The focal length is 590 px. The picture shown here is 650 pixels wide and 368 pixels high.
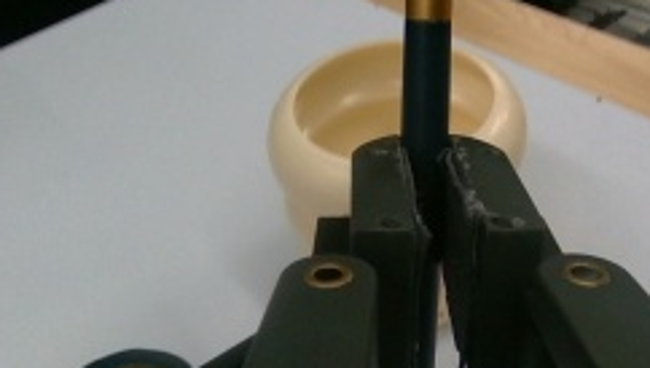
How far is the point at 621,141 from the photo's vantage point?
32.5 centimetres

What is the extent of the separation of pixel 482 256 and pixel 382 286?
0.014m

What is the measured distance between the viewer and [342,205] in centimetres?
20.6

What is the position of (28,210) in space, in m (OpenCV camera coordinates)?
(-0.172, 0.016, 0.361)

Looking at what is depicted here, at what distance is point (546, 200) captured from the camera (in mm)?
304

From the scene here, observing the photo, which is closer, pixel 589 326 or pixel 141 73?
pixel 589 326

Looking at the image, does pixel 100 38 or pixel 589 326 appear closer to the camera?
pixel 589 326

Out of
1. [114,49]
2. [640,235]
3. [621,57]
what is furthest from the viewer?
[114,49]

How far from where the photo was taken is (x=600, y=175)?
0.309 m

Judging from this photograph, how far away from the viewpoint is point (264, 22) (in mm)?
479

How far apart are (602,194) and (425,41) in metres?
0.254

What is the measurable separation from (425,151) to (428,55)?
0.015 meters

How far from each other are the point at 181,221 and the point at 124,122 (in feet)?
0.367

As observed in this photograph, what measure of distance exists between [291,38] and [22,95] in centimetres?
19.9

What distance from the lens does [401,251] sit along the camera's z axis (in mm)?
77

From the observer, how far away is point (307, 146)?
213 mm

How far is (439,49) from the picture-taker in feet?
0.281

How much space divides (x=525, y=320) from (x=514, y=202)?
1.6 centimetres

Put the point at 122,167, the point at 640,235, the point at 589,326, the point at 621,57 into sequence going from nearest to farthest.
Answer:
the point at 589,326 < the point at 640,235 < the point at 122,167 < the point at 621,57

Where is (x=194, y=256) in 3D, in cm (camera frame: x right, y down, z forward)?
(-6.7, 3.8, 31.5)

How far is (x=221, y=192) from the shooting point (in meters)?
0.347

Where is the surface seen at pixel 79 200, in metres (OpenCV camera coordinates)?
(-0.143, 0.010, 0.362)
